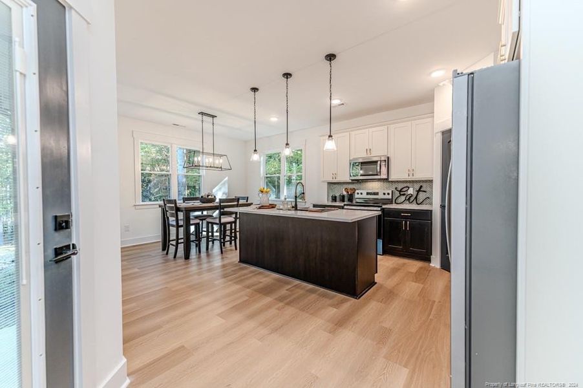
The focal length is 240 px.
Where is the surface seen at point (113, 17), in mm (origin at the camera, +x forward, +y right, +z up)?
(1401, -1061, 1050)

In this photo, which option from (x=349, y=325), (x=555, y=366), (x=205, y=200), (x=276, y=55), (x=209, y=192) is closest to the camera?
(x=555, y=366)

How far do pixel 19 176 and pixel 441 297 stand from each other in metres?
3.37

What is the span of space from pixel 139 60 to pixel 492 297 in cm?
375

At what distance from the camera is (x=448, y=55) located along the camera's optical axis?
268cm

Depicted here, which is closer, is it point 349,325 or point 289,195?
point 349,325

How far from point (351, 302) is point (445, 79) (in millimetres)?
3247

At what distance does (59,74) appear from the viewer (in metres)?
1.02

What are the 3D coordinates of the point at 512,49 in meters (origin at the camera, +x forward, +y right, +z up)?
(1.06, 0.99, 0.65)

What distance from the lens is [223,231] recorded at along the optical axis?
16.0 feet

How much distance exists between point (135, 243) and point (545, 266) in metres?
6.02

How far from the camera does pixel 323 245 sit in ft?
9.06

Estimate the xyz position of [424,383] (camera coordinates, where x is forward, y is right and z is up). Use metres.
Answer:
(1.44, 0.82, -1.16)

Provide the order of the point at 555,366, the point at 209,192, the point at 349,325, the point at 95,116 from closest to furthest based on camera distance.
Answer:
the point at 555,366, the point at 95,116, the point at 349,325, the point at 209,192

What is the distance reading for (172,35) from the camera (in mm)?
2307

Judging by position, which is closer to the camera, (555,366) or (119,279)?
(555,366)

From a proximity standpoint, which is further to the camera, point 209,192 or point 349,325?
point 209,192

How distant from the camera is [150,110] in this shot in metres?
4.53

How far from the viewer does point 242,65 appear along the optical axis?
115 inches

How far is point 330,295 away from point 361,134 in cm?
335

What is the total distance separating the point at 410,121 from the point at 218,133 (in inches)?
182

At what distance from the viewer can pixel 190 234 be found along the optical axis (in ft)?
14.3

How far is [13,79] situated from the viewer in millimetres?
863
